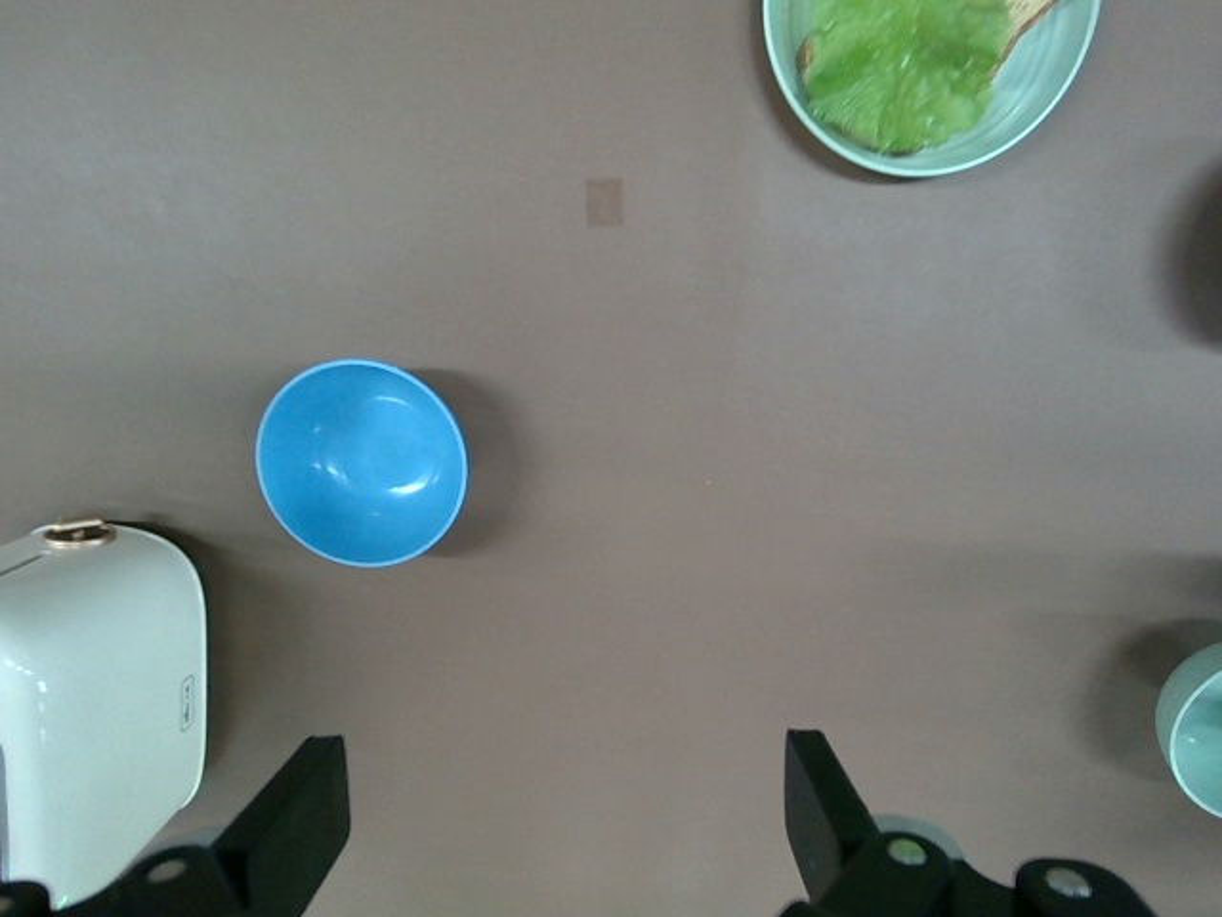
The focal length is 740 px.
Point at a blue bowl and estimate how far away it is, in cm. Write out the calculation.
Pixel: (358, 447)
Edges: (256, 463), (466, 463)
Span in the image = 466 - 256 = 210 px
Physical span ≈ 13.1 cm
Depth = focal length · physical span / span in the image = 740 · 13.1 / 210 = 46.2 cm
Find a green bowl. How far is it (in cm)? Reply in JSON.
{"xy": [1041, 65], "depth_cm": 45.0}
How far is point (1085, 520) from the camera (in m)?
0.522
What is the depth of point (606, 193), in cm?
47.9
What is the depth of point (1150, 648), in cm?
54.2
